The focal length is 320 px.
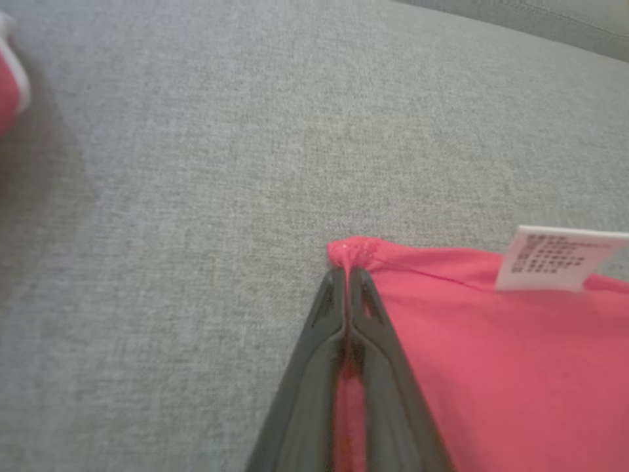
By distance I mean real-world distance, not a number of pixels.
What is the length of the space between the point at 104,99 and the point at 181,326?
90 mm

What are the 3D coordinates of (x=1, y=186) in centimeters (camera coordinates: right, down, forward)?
(-9.4, -1.5, 10.2)

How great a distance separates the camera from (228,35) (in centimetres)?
15.2

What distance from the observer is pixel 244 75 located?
0.138 m

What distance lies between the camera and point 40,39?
137 mm

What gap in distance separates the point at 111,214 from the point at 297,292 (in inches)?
2.39

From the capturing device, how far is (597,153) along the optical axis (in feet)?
0.475

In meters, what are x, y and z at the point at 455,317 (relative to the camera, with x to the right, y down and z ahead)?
(0.044, 0.026, 0.096)

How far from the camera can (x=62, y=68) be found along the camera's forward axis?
129 mm

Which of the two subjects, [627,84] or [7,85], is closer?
[7,85]

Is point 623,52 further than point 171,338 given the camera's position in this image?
Yes

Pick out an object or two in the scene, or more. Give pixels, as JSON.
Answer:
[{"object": "white care label", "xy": [558, 257]}]

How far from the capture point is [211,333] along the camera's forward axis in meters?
0.089

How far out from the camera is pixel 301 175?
11.6cm

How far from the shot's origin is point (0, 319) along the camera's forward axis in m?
0.085

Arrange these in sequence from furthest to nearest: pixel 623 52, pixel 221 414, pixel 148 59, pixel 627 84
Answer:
pixel 623 52
pixel 627 84
pixel 148 59
pixel 221 414

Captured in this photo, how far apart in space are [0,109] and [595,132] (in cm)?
23.6

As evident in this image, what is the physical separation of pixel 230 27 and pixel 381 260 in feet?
0.438
